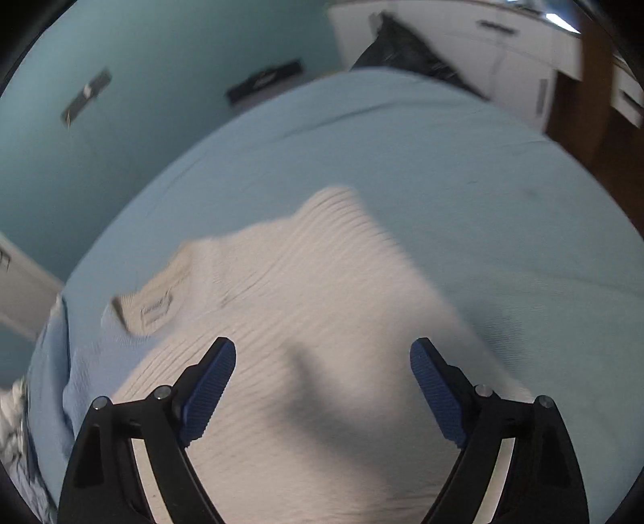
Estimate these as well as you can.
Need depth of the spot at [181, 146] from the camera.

The distance from the camera to the spot at [181, 146] is 102 cm.

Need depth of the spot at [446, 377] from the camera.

The distance from the camera to the spot at [446, 377] is 8 cm.

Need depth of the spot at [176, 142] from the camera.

The distance from the camera to the spot at [176, 142] is 99 cm.

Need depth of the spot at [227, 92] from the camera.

The distance from the camera to the spot at [227, 92] is 95 cm.

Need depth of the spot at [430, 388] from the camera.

The distance from the camera to the spot at [430, 388] is 8 cm.

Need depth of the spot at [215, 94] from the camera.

The distance from the camera to the spot at [215, 94] is 93 cm.

